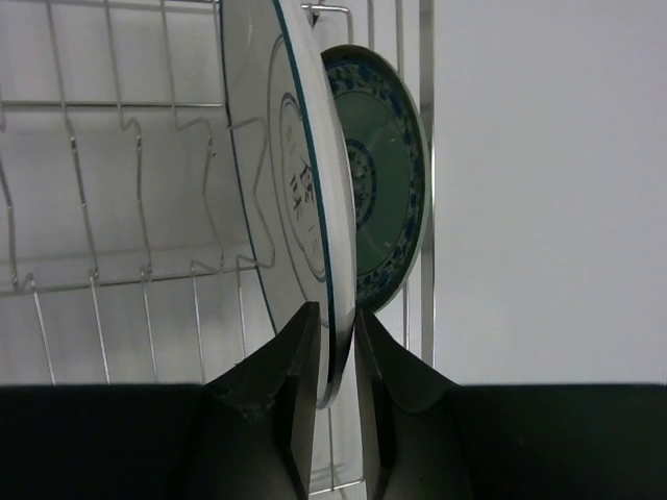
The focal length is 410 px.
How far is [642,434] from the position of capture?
0.103ft

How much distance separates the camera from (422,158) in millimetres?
172

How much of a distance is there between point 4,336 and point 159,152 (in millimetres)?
158

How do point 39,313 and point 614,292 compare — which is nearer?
point 39,313

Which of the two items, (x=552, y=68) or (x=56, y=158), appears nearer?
(x=56, y=158)

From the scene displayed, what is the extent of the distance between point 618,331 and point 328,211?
451 mm

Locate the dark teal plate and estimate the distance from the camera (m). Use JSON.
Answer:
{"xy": [386, 176], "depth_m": 0.192}

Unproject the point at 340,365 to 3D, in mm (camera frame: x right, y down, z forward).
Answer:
(0, 35, 129)

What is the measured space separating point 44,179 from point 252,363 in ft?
0.816

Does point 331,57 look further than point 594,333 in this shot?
No

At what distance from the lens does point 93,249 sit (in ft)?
0.896

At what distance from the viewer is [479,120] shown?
1.132ft

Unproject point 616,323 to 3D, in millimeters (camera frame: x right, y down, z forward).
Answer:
(294, 73, 434)

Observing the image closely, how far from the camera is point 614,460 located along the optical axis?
0.099ft

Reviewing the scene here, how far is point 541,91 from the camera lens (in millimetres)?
358

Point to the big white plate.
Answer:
[287, 188]

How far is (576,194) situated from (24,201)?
44.7 cm

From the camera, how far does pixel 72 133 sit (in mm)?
258

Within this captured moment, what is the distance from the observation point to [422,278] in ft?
1.152
